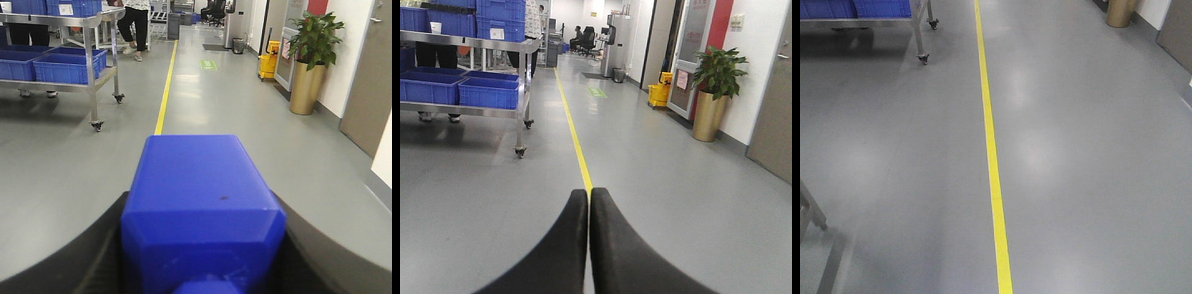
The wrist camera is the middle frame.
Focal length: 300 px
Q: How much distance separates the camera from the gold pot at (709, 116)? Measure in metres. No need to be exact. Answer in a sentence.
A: Relative to the camera, the gold pot at (709, 116) sits at a depth of 3.2 meters.
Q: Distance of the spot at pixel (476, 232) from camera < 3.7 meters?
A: yes
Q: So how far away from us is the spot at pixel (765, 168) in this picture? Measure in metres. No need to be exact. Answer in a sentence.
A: In camera coordinates, the spot at pixel (765, 168) has a depth of 2.8 meters.
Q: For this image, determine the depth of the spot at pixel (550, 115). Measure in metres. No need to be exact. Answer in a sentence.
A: Judging by eye, the spot at pixel (550, 115) is 3.6 meters from the camera.
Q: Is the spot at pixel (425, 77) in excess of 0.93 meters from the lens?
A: yes
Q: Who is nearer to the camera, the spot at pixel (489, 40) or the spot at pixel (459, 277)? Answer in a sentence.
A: For the spot at pixel (489, 40) versus the spot at pixel (459, 277), closer to the camera is the spot at pixel (459, 277).
